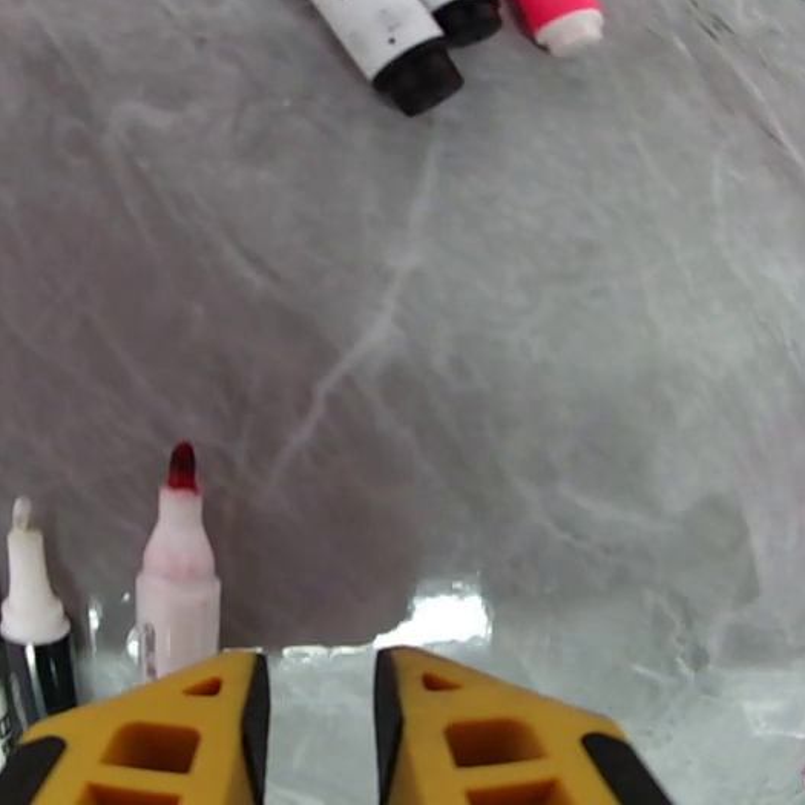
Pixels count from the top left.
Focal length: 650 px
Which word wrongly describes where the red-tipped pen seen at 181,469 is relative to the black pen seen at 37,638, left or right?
left
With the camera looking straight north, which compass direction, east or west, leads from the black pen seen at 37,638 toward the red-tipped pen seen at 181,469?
east
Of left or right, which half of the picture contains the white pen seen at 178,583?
left
